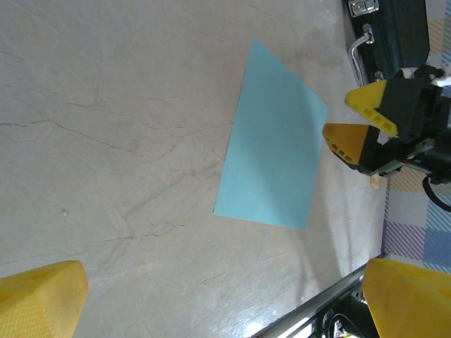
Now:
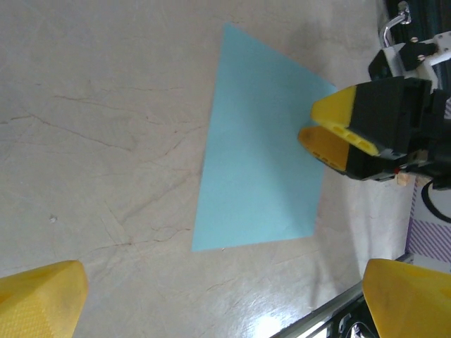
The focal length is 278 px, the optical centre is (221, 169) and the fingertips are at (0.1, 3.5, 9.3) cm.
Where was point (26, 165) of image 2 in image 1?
[43, 164]
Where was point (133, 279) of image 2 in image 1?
[134, 271]
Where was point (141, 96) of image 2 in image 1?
[142, 104]
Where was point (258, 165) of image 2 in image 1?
[246, 166]
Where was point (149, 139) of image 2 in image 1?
[148, 142]
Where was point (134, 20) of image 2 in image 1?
[136, 38]
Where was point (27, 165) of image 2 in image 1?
[44, 163]
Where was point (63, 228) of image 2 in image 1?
[73, 221]
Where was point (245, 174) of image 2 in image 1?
[234, 175]
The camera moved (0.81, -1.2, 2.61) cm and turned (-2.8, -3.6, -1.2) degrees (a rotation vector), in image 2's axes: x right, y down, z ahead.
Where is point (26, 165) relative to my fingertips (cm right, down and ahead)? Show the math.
In image 1: (43, 164)
Lens distortion: small
With the camera's turn undone = (43, 164) rotated by (2.8, 3.6, 1.2) degrees = (67, 147)
Disparity in x = 67 - 26 = 41 px
Pixels from centre = 67 - 221 = -154 px
Depth = (focal length * move right - pixels from centre * move ahead) / disparity = (278 * 0.81 - (-154) * 2.61) / 41 = (225.18 - (-401.94)) / 41 = 627.12 / 41 = 15.3 cm
Right of the camera ~ -10.9 cm
Down from the camera ~ -0.2 cm
From the fingertips = (right, down, depth) - fingertips = (-10.9, -0.2, 15.3) - (0.1, 3.5, 9.3) = (-11.0, -3.7, 6.0) cm
Between the fingers? no
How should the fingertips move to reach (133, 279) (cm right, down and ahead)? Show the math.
In image 1: (134, 271)
Lens distortion: small
With the camera's turn undone = (134, 271) rotated by (2.8, 3.6, 1.2) degrees = (152, 253)
Disparity in y = 253 - 279 = -26 px
Pixels from centre = 253 - 169 = 84 px
Depth = (focal length * move down - pixels from centre * move ahead) / disparity = (278 * (-1.2) - 84 * 2.61) / (-26) = (-333.6 - 219.24) / (-26) = -552.84 / (-26) = 21.3 cm
Right of the camera = (x - centre x) * depth / focal length = (133 - 221) * 21.3 / 278 = -6.7 cm
Down from the camera = (y - centre y) * depth / focal length = (279 - 169) * 21.3 / 278 = 8.4 cm
From the fingertips = (right, down, depth) - fingertips = (-6.7, 8.4, 21.3) - (0.1, 3.5, 9.3) = (-6.8, 4.9, 12.0) cm
Between the fingers? no
